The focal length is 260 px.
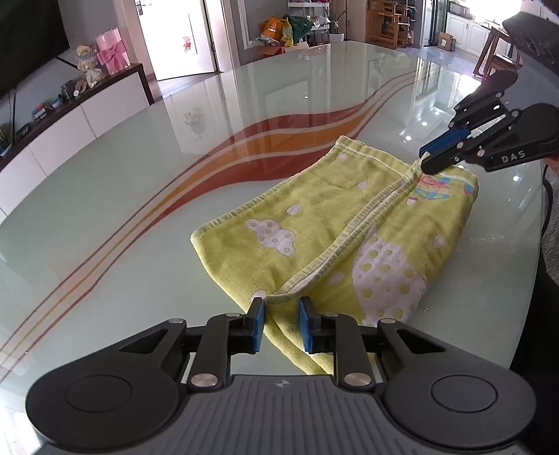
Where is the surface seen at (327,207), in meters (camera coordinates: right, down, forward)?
(0.036, -0.026, 0.217)

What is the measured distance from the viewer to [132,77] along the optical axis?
3.550 feet

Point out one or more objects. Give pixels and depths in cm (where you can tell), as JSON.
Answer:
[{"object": "yellow-green towel", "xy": [335, 238], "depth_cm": 19.2}, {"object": "glass table", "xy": [140, 196]}]

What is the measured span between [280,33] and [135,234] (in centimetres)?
229.7

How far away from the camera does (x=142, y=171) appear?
305 millimetres

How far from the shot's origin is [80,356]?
0.523 feet

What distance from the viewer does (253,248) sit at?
191mm

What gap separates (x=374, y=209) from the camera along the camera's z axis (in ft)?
0.675

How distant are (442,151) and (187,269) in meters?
0.251

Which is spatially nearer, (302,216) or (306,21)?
(302,216)

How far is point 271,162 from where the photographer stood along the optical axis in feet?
0.940

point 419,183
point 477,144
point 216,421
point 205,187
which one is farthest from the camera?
point 205,187

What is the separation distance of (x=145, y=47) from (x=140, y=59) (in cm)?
14.2

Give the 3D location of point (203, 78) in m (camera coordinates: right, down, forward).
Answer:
(-0.751, -1.478, 2.019)

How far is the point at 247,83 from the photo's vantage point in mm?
464

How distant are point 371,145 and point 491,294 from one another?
21.8cm

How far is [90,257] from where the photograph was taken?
22.5 centimetres

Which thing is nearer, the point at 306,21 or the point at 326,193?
the point at 326,193
